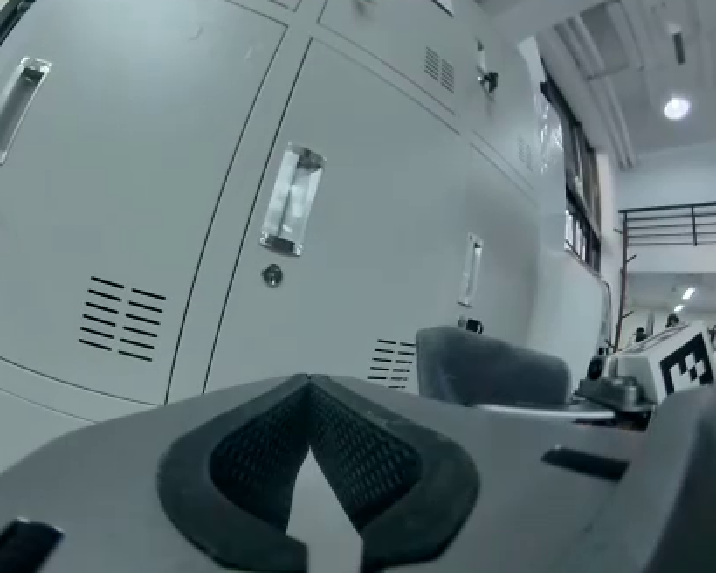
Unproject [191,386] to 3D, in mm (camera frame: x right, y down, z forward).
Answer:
(-145, 96, 203)

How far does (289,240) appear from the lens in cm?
23.9

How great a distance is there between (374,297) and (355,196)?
0.12m

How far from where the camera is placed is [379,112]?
0.933ft

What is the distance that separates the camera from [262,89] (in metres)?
0.20

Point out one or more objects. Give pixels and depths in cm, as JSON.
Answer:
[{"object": "cloth", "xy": [489, 369], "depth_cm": 18.5}]

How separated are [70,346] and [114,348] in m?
0.04

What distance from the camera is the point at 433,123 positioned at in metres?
0.34

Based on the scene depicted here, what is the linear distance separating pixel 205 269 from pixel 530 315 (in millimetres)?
611

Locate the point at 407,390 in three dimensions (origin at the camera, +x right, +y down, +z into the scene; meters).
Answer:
(0.068, 0.137, 0.349)

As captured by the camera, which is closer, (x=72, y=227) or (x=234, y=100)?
(x=72, y=227)

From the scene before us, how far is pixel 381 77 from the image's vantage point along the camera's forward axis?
0.927ft

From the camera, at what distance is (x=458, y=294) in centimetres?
38.6

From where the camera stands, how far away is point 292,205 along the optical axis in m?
0.24

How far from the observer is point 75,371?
5.66 inches

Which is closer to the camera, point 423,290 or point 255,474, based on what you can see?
point 255,474

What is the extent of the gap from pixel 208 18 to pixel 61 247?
0.887 feet

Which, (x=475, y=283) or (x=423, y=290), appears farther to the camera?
(x=475, y=283)
